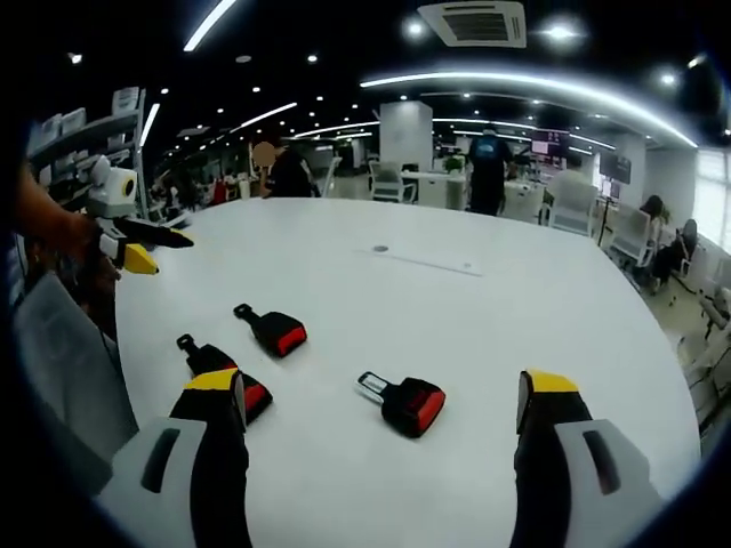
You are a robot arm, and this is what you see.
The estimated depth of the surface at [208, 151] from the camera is 472.4 centimetres.
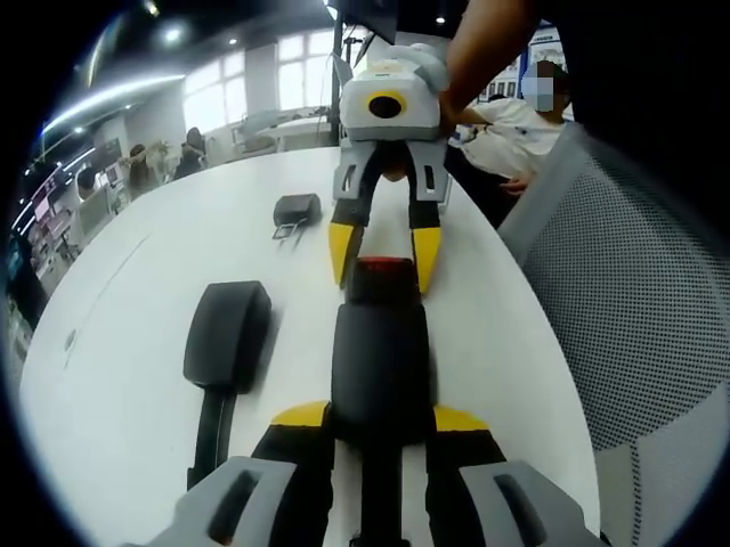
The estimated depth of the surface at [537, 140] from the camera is 70.2 centimetres.
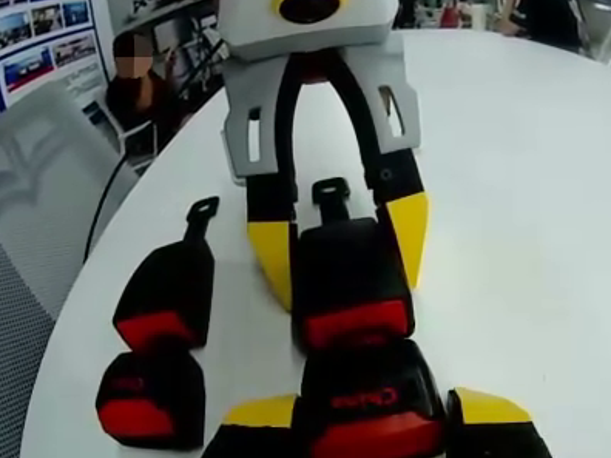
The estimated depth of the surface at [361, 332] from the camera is 12.5 centimetres.
